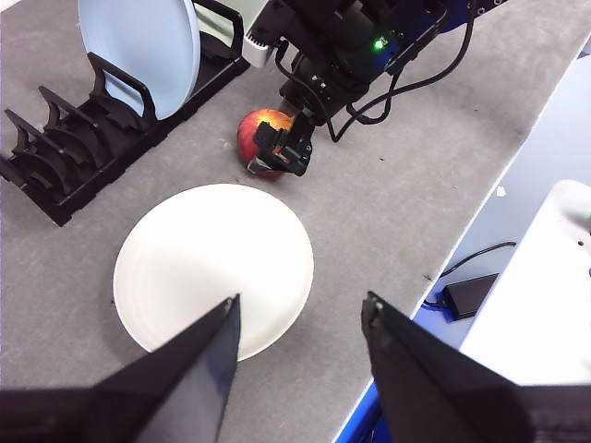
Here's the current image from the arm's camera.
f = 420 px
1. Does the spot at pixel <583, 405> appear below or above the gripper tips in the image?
Below.
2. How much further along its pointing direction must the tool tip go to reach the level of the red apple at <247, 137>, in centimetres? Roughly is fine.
36 cm.
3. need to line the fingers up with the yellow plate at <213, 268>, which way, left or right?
Left.
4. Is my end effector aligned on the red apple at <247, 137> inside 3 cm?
Nope.
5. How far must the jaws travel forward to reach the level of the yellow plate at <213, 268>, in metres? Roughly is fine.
0.29 m.
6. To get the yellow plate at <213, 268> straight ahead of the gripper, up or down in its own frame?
Down.
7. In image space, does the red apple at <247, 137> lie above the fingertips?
Yep.
